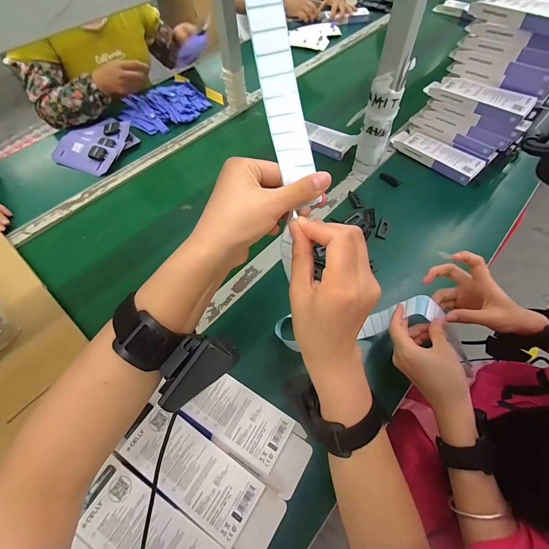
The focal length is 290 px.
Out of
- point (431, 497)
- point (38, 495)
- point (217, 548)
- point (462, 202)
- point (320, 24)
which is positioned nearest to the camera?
point (38, 495)

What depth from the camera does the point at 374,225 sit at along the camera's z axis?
59.9 cm

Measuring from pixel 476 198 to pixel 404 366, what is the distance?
476 mm

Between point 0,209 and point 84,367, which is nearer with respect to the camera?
point 84,367

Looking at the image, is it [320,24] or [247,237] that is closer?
[247,237]

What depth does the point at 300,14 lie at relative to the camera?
113.3 cm

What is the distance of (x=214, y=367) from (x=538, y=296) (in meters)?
1.711

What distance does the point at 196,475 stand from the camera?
351 millimetres

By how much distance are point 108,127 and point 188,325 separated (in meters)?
0.798

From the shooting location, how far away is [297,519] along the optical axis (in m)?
0.360

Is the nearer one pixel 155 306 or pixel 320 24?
pixel 155 306

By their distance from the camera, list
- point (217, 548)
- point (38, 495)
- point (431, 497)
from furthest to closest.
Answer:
1. point (431, 497)
2. point (217, 548)
3. point (38, 495)

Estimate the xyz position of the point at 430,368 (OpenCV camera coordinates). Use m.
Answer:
(0.182, 0.109, 0.342)

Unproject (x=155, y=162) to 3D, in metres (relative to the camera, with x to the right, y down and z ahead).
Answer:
(-0.307, -0.287, 0.752)

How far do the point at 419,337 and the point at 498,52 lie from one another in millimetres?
625

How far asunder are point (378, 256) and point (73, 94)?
0.902m

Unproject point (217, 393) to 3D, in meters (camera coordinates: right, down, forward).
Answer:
(-0.079, 0.166, 0.406)

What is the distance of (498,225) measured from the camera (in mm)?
613

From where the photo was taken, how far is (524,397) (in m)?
0.426

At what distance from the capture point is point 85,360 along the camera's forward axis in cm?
21.0

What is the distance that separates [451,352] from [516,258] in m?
1.592

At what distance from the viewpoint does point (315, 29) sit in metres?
1.118

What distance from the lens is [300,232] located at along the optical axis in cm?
23.3
